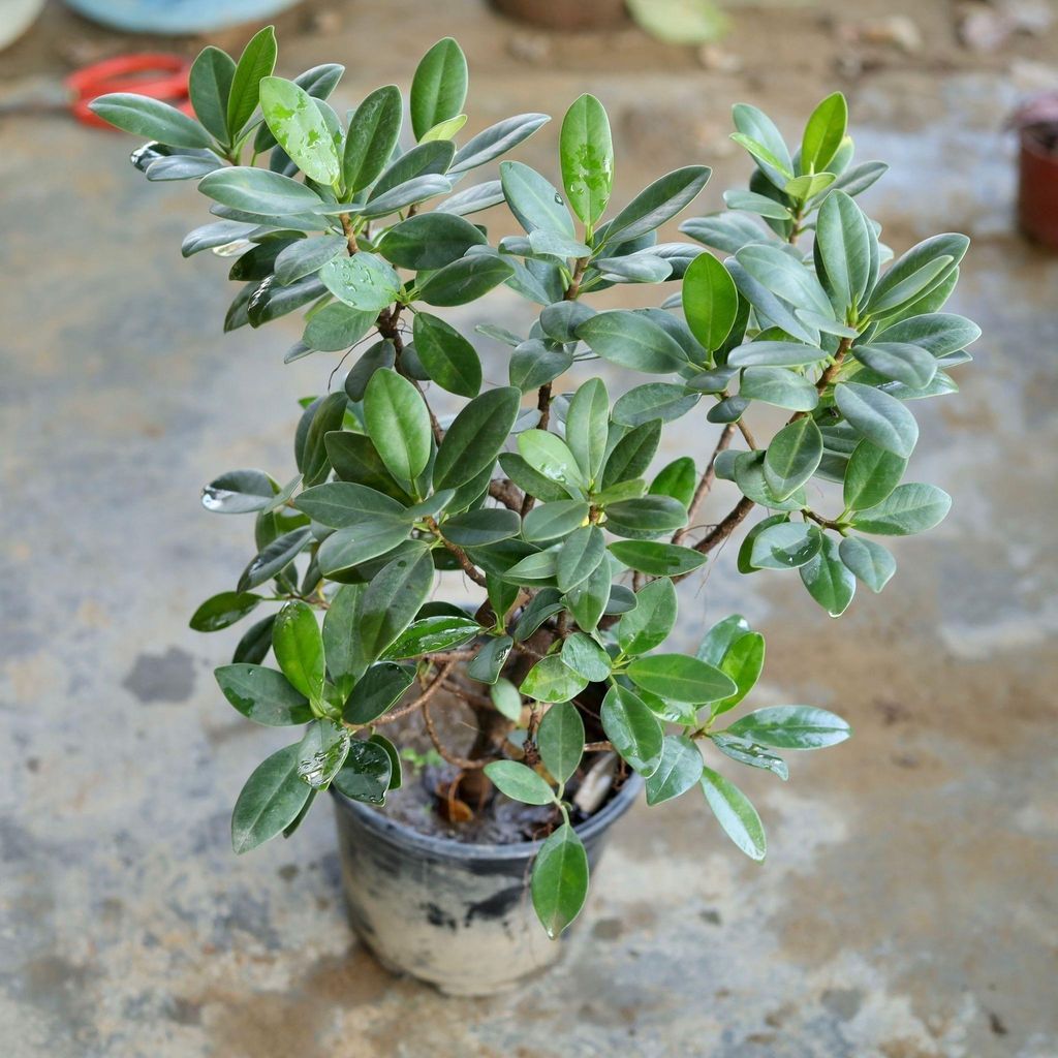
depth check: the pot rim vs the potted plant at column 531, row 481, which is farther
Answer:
The pot rim is the farther one.
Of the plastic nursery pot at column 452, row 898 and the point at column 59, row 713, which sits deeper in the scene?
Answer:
The point at column 59, row 713.
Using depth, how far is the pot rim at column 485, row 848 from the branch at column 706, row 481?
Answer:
Straight line: 0.28 m.
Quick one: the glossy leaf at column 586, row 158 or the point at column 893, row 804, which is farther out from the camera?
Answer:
The point at column 893, row 804 is deeper.
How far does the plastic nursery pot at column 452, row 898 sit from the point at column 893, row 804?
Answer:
roughly 0.44 m
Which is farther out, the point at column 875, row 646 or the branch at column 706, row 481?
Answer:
The farther one is the point at column 875, row 646.
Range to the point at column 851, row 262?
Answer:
I'd say 0.98 m.
